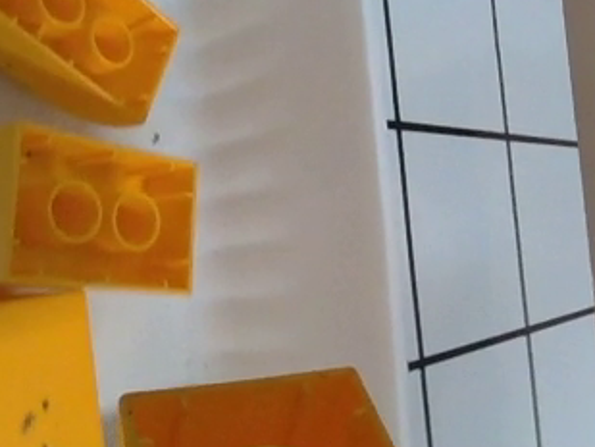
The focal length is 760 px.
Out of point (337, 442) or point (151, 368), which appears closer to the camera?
point (337, 442)

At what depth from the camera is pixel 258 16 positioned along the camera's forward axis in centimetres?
21.7

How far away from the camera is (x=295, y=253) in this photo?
0.21 m

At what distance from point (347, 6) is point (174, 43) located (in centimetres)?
4.6

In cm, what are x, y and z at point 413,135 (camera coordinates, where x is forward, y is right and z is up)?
(33.1, 4.9, 3.8)

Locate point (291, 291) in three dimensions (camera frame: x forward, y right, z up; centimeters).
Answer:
(21.1, -0.2, -1.9)

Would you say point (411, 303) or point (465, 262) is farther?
point (465, 262)

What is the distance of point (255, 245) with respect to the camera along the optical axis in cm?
21.9

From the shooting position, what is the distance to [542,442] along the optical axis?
1.300ft

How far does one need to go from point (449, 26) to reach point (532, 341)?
16.6cm

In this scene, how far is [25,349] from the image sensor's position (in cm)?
15.1

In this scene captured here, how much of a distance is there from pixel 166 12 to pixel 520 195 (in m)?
0.24

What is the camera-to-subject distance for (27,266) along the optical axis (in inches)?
5.84

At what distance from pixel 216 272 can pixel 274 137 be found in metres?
0.04

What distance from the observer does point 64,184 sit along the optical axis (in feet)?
0.51

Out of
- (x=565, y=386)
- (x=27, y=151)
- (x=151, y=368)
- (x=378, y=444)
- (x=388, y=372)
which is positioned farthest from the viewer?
(x=565, y=386)

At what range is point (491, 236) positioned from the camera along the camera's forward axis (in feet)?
1.24

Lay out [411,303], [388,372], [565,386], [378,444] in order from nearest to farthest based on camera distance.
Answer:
[378,444], [388,372], [411,303], [565,386]

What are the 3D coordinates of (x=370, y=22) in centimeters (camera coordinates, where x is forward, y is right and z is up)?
(19.9, 1.9, 5.2)

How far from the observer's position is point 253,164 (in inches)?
8.64

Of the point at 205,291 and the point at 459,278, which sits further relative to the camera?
the point at 459,278

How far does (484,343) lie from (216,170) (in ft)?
0.62

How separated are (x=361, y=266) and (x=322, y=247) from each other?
0.01 m
